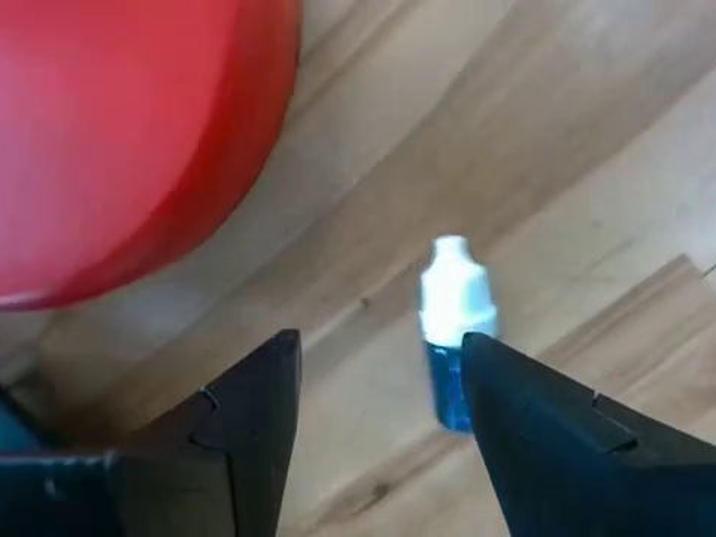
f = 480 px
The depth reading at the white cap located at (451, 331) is 5.1 inches.
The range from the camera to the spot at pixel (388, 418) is 5.6 inches.
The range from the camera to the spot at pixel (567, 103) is 4.7 inches.
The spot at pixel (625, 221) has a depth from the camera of 4.9 inches.
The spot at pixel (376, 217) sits 5.0 inches from the camera.
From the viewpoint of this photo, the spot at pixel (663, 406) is 5.4 inches away.
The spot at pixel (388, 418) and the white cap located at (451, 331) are 1.4 inches apart.
